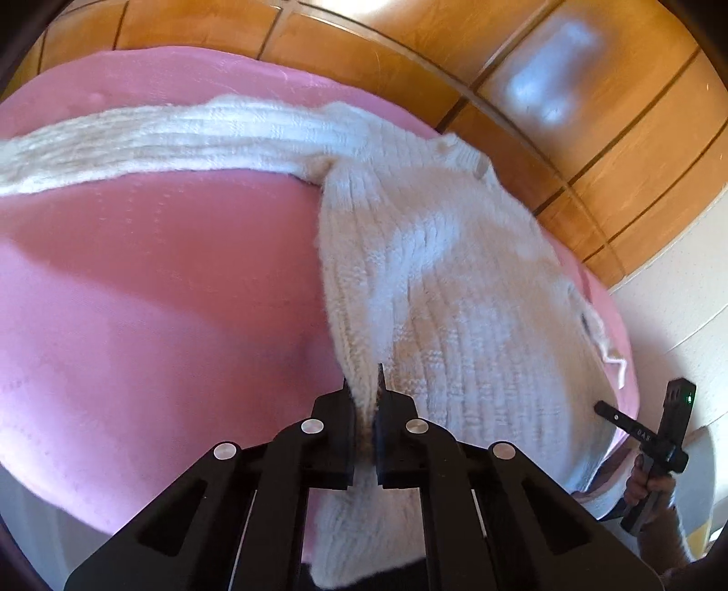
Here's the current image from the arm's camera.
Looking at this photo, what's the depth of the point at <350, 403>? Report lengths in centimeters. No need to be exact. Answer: About 9 centimeters.
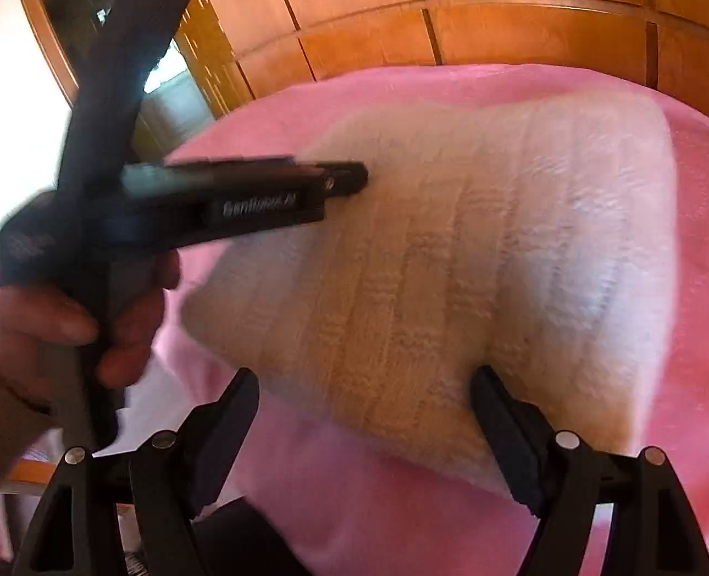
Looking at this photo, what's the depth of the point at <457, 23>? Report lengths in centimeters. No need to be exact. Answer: About 39 centimeters.
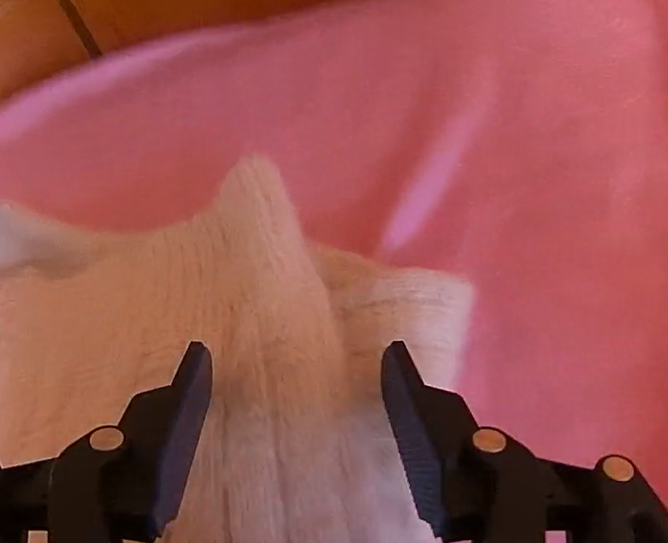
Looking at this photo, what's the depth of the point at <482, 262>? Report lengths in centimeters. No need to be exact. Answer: About 23 centimeters.
